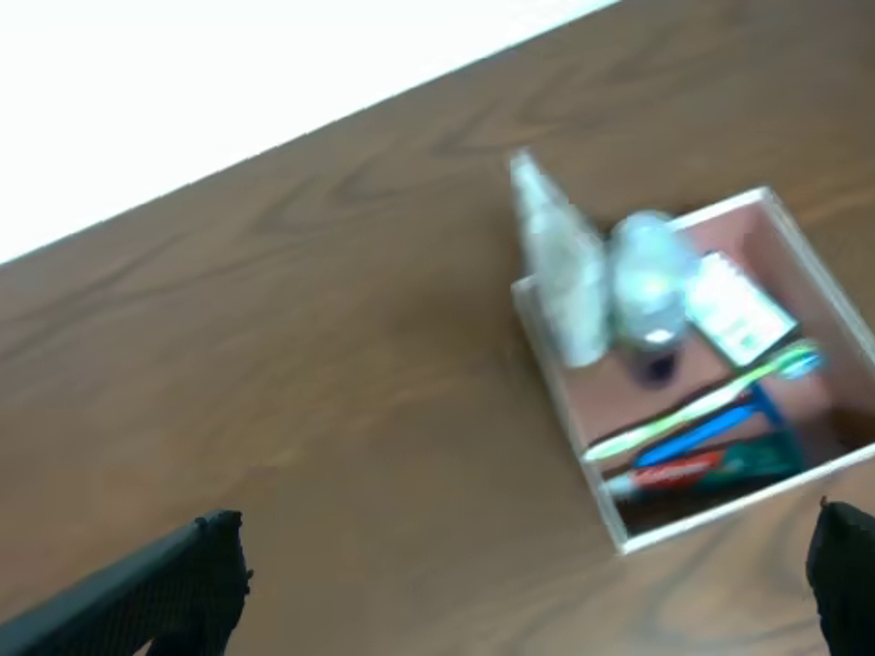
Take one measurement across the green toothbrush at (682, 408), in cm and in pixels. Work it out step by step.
True size ≈ 18.2 cm
Edge pixels: (588, 449), (817, 351)
Size in the image = √((817 − 588)² + (449 − 351)²) = 249 px
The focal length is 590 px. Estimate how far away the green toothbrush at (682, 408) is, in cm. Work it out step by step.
Distance = focal length × true size ÷ size in the image = 590 × 18.2 ÷ 249 = 43.1 cm
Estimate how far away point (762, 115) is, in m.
0.563
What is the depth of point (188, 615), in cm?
8.0
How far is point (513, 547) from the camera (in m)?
0.436
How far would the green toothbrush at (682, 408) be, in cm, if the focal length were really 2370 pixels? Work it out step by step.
Distance = focal length × true size ÷ size in the image = 2370 × 18.2 ÷ 249 = 173.2 cm
